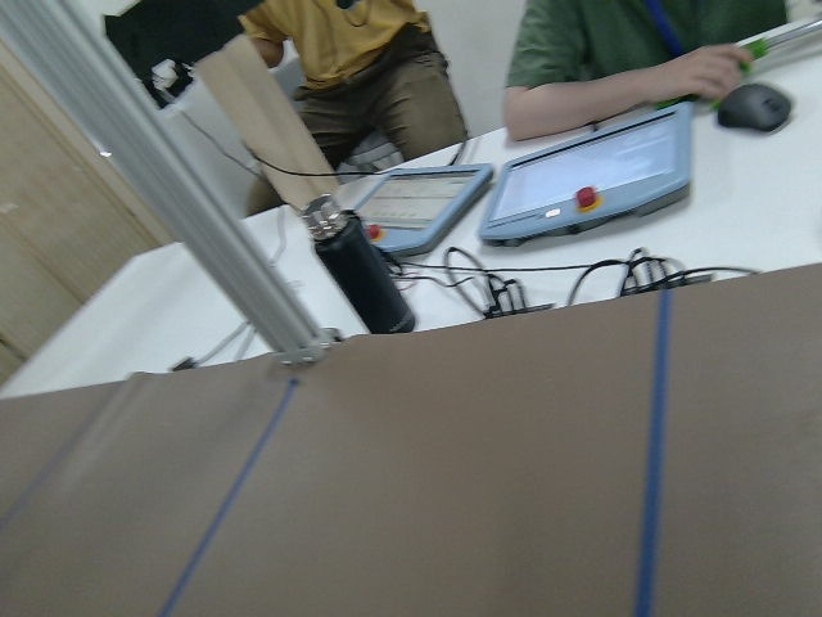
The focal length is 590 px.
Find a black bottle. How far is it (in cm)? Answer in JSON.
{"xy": [355, 264], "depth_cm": 72.9}
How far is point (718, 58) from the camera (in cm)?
87.3
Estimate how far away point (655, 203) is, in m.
0.77
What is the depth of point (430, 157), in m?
1.21
